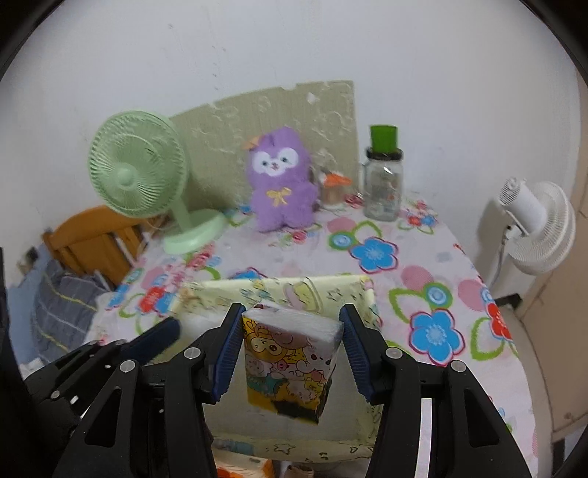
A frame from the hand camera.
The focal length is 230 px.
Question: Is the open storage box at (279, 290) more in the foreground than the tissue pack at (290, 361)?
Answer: Nope

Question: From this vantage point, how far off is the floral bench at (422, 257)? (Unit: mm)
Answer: Roughly 335 mm

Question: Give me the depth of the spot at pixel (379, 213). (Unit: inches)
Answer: Roughly 16.6 in

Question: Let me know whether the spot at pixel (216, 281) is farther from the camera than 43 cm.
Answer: Nope

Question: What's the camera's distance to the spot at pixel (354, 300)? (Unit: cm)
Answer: Roughly 21.3 cm

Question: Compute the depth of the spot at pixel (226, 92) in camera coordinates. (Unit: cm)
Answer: Roughly 40.5 cm

